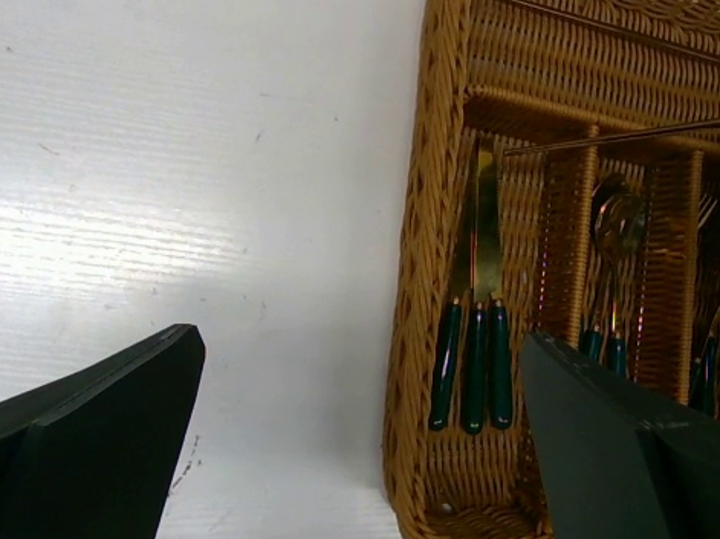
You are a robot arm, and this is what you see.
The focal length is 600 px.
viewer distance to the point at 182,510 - 0.348 metres
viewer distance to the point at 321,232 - 0.374 metres
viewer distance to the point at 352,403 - 0.377 metres
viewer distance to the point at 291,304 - 0.368 metres
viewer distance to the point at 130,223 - 0.345 metres
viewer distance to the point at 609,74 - 0.429 metres
